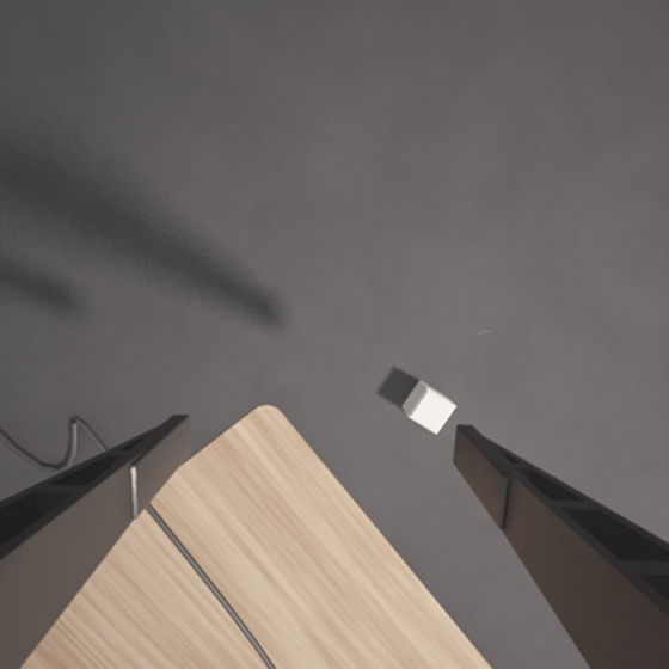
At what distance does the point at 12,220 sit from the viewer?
0.200m

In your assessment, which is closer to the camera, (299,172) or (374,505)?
(299,172)

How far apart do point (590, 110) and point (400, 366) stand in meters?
0.178

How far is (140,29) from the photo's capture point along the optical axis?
0.186 metres

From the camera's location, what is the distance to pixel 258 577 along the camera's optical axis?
0.224m

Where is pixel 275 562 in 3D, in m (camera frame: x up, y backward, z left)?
(-0.151, -0.223, 0.039)

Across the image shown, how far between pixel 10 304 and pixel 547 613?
399 millimetres

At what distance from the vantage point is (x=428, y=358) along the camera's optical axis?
20.6 centimetres

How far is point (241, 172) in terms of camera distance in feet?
0.638

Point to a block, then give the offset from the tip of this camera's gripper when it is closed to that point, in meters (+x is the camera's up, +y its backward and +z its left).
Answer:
(428, 406), offset (-0.002, -0.066, -0.057)

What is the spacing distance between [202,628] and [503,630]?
204 mm

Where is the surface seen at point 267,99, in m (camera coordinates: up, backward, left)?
(0.132, -0.190, 0.038)

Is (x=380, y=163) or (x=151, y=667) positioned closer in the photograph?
(x=380, y=163)

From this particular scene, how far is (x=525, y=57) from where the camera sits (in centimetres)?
18.5

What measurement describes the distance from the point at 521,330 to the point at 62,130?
29.2 centimetres

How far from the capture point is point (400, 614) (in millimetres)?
226

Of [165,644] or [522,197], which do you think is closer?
[522,197]

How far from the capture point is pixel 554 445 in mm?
211
